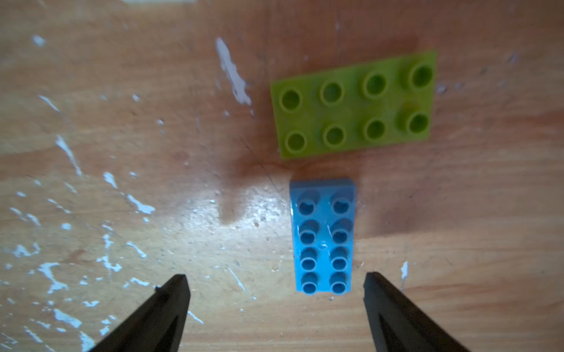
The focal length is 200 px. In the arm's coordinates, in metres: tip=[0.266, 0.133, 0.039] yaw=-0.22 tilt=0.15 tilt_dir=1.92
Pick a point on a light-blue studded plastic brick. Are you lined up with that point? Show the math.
Light-blue studded plastic brick: pixel (322, 199)
Going straight down, the gripper lands at: (280, 245)
Gap right in the image: about 0.021 m
Gap up in the image: about 0.035 m
Image right, in the arm's axes = (cos(yaw), sin(yaw)) = (cos(-0.22), sin(-0.22)) = (0.976, -0.218)
Image up, in the arm's axes = (-sin(yaw), cos(yaw)) = (0.218, 0.976)
Move = gap right * image right + gap up * image up = 0.021 * (0.976, -0.218) + 0.035 * (0.218, 0.976) = (0.028, 0.030) m
Goal = tip + move = (0.266, 0.133) + (0.028, 0.030) = (0.294, 0.163) m
Distance to move = sqrt(0.028^2 + 0.030^2) = 0.041 m
Lined up (within 0.02 m)? 0.041 >= 0.02, so no
